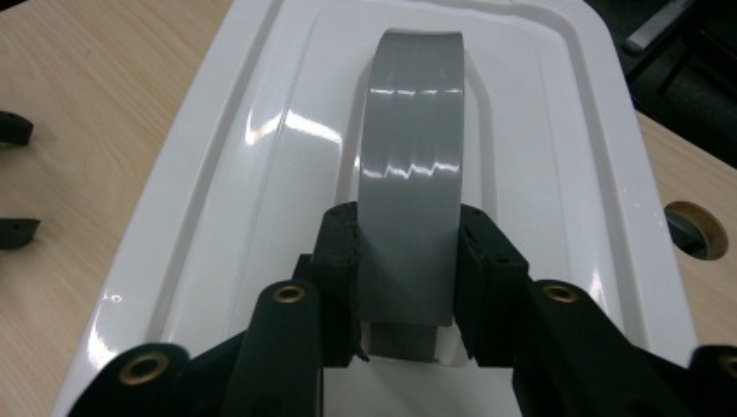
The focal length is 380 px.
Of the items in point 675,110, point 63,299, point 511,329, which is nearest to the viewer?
point 511,329

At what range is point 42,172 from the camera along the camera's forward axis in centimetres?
26.4

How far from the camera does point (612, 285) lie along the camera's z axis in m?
0.171

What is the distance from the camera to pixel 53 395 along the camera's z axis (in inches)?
8.00

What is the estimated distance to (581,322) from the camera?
0.207 feet

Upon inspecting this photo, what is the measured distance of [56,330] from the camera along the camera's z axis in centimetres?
21.8

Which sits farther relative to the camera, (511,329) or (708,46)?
(708,46)

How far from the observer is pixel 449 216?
9.2 centimetres

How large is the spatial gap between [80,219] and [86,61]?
0.151m

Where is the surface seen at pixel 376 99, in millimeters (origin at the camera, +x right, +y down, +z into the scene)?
(2, -31, 107)

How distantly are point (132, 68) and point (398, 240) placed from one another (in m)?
0.325

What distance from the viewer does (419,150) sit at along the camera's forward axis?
0.315 ft

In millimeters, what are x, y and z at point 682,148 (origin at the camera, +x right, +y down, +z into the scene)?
(271, -51, 323)

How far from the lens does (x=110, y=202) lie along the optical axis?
0.258 metres

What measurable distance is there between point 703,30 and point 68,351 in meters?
1.175

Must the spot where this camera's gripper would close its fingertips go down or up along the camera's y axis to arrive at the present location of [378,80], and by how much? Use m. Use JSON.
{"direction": "up", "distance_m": 0.044}

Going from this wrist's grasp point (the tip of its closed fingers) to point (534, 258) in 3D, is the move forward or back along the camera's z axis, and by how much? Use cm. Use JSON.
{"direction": "forward", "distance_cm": 6.5}

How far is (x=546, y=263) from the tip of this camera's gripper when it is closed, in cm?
10.0

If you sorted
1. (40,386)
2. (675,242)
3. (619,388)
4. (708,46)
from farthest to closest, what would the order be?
(708,46), (675,242), (40,386), (619,388)

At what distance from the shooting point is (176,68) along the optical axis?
12.50 inches

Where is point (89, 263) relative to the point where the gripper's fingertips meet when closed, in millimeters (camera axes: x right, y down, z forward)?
(-185, 28, 125)

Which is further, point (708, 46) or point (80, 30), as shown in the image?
point (708, 46)

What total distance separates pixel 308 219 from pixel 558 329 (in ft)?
0.421

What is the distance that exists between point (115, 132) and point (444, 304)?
0.293m

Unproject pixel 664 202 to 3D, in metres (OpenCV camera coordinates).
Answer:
(0.234, -0.004, 0.295)

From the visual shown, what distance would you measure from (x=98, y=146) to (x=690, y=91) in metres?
1.701

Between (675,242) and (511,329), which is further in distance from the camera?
(675,242)
